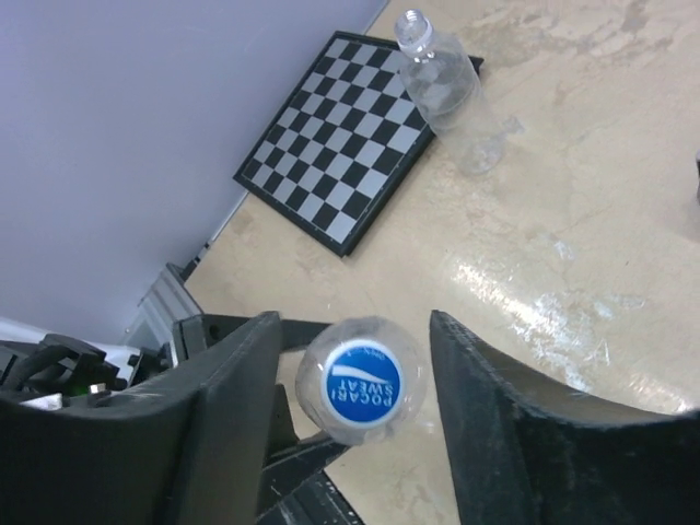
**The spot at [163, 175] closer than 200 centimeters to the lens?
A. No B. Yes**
B.

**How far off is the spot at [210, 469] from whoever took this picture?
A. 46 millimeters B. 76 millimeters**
B.

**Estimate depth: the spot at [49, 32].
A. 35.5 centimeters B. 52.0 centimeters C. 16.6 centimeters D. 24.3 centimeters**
B.

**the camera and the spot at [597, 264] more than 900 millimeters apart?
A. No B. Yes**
A.

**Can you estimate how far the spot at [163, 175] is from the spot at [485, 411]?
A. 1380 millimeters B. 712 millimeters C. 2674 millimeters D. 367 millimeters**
B.

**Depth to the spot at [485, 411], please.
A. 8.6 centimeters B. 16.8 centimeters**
A.

